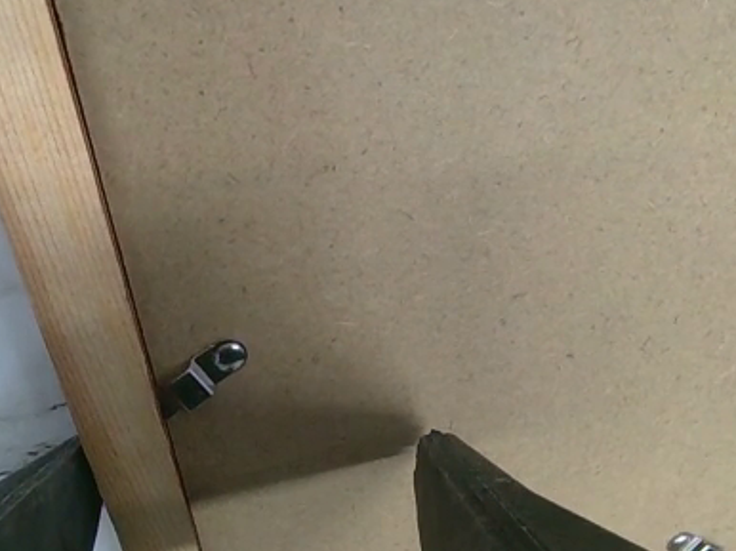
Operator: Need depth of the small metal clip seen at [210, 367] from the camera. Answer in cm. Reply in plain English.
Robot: The small metal clip seen at [210, 367] sits about 14.2 cm away.
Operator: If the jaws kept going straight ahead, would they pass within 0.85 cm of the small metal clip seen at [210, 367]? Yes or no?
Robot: No.
